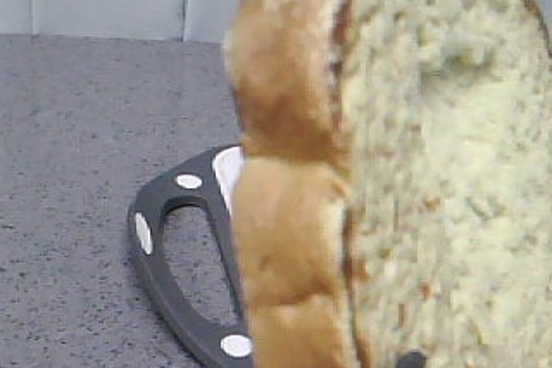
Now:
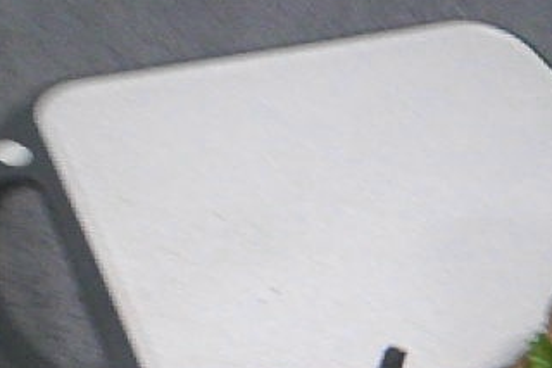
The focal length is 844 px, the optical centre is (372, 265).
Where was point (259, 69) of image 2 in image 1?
hidden
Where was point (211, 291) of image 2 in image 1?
hidden
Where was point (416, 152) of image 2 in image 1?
hidden
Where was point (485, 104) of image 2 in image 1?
out of view
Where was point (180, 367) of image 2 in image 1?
hidden
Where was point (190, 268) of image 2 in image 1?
hidden
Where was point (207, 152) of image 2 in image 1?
hidden
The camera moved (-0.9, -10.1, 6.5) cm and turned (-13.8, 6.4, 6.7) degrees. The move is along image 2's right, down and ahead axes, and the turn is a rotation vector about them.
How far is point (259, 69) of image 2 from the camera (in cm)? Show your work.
Match in image 1: hidden, so can't triangulate
Depth by eye ≈ 48.9 cm
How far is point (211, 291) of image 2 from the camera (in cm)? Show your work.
Match in image 1: hidden, so can't triangulate
Depth by eye ≈ 37.5 cm
